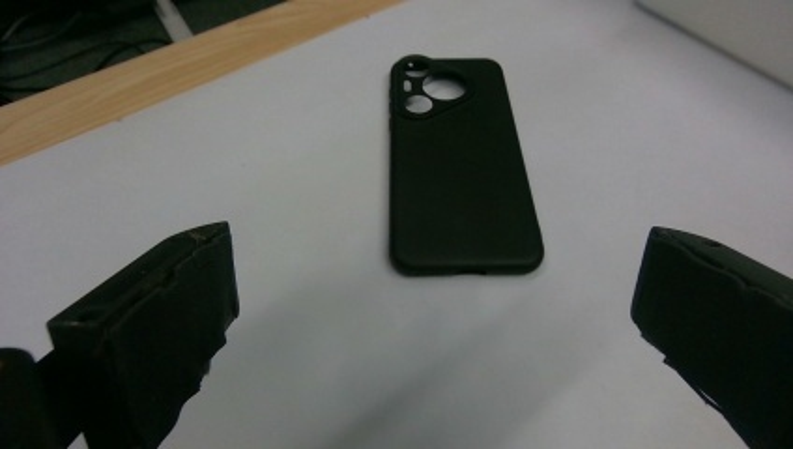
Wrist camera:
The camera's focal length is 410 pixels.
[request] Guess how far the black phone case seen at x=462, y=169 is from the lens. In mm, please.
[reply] roughly 224 millimeters
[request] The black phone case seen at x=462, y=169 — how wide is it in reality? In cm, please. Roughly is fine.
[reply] roughly 7 centimeters
